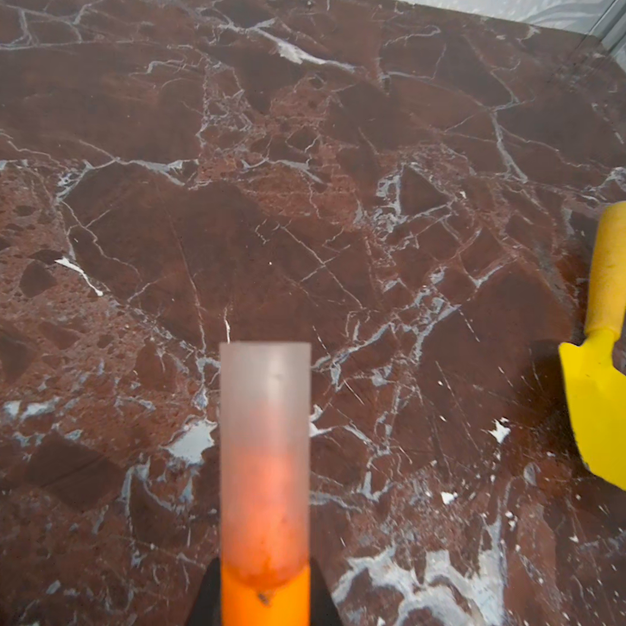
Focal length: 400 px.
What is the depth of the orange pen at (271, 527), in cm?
6.9
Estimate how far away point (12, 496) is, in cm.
14.5
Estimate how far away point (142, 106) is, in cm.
24.5
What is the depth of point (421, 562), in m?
0.17
